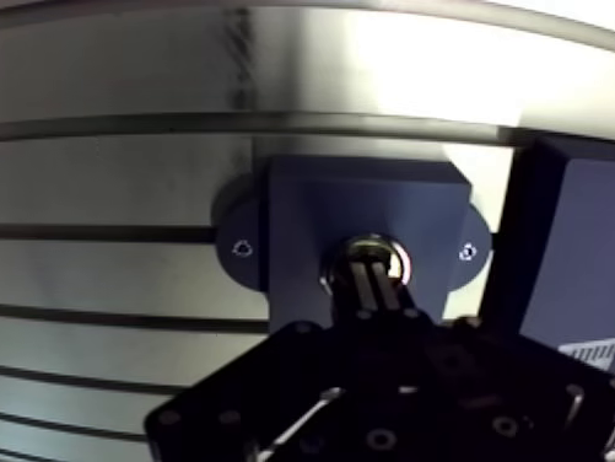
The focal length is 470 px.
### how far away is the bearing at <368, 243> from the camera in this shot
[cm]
17.2 cm

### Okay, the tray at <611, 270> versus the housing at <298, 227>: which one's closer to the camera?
The housing

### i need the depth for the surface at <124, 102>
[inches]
6.7 in

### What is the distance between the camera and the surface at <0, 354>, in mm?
232 mm

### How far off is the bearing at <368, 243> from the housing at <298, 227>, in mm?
26 mm

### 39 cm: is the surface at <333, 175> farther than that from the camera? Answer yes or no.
No

